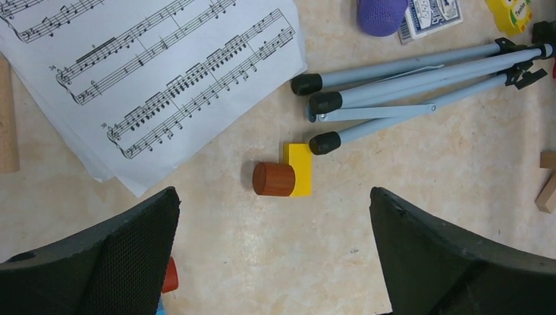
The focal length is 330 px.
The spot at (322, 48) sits 13 in from the camera.
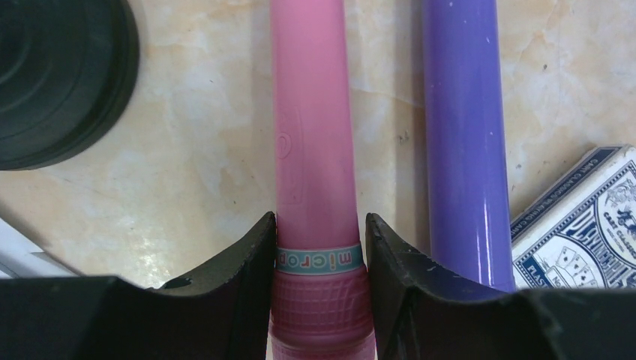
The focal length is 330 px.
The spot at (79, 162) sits 6 in from the camera.
